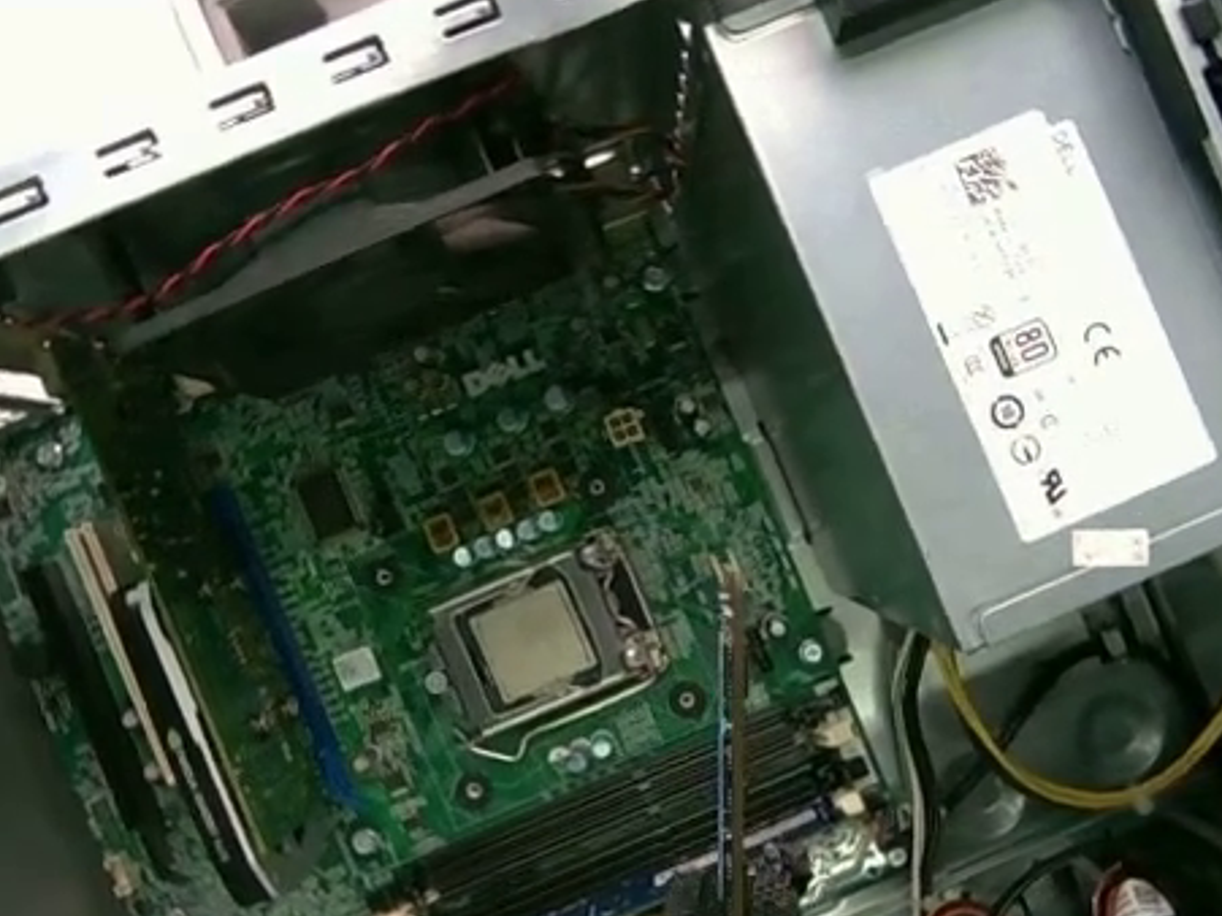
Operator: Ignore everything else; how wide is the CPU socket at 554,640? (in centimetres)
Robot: I'd estimate 6.8 cm.
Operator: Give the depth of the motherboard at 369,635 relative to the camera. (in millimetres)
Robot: 348 mm.
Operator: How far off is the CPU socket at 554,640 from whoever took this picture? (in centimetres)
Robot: Roughly 34.4 cm.
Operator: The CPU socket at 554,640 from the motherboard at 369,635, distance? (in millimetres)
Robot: I'd say 60 mm.
